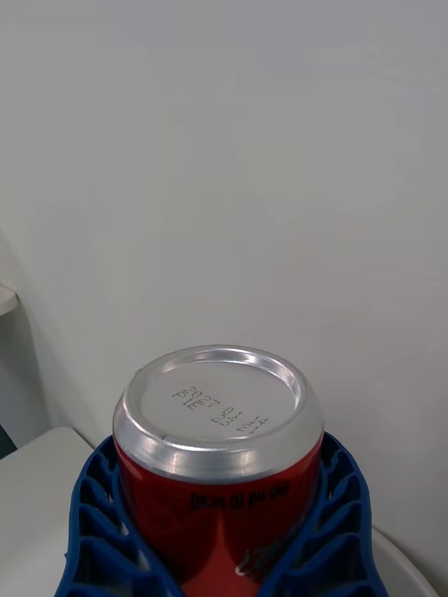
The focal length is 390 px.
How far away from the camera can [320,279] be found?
0.193m

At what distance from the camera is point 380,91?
0.467ft

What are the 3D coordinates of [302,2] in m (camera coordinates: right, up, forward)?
(0.030, 0.115, 0.151)

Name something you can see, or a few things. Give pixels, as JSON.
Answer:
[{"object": "can", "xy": [219, 449]}]

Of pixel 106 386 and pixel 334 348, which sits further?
pixel 106 386

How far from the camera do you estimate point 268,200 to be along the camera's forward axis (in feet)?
0.649

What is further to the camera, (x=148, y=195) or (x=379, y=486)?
(x=148, y=195)

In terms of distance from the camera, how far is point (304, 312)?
8.24 inches

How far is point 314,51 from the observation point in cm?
15.4

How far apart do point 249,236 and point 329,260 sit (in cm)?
5.1

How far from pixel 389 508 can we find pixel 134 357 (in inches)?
10.38

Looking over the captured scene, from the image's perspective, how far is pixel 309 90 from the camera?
0.162 meters

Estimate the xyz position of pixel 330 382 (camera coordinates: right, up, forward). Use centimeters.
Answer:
(5.9, -4.6, 21.4)

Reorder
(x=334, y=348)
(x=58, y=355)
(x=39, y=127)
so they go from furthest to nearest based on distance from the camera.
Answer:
(x=58, y=355)
(x=39, y=127)
(x=334, y=348)

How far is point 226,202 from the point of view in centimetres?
21.9

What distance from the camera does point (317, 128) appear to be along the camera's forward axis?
0.165 metres

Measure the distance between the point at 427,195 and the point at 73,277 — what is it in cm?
37.9

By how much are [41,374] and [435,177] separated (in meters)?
0.785
